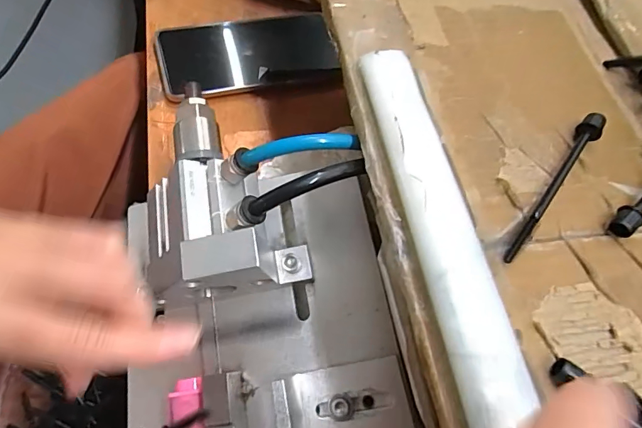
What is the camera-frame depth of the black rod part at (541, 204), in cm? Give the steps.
Edge pixels: (603, 115), (502, 260)
Actual size parallel to the image plane ≈ 8.3 cm
Apparent size = sqrt((603 - 502)^2 + (260 - 115)^2) = 177 px
Focal length ≈ 430 px
Depth = focal length * actual size / apparent size = 430 * 8.3 / 177 = 20.2 cm
